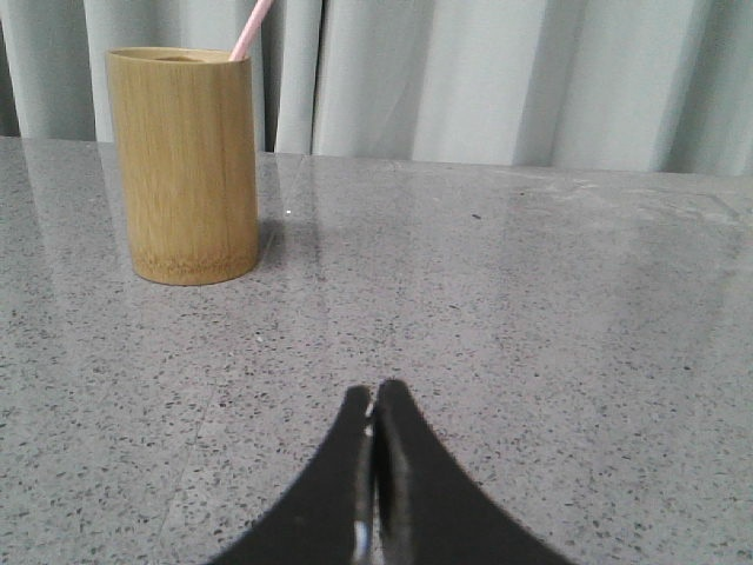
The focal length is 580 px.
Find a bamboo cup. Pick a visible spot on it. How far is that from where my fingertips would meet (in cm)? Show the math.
Where the fingertips would meet: at (387, 427), depth ≈ 11.7 cm
Bamboo cup: at (184, 163), depth ≈ 31.3 cm
Ahead = object depth - fingertip depth = 31.3 - 11.7 = 19.6 cm
Right of the fingertips ≈ -10.5 cm
Down from the fingertips ≈ -8.9 cm
Straight-line distance = √(ahead² + right² + down²) = √(19.6² + (-10.5)² + (-8.9)²) = 24.0 cm
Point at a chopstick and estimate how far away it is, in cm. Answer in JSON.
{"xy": [250, 28], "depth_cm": 33.8}
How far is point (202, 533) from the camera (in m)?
0.19
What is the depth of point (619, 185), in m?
0.62
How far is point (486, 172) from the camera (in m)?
0.64
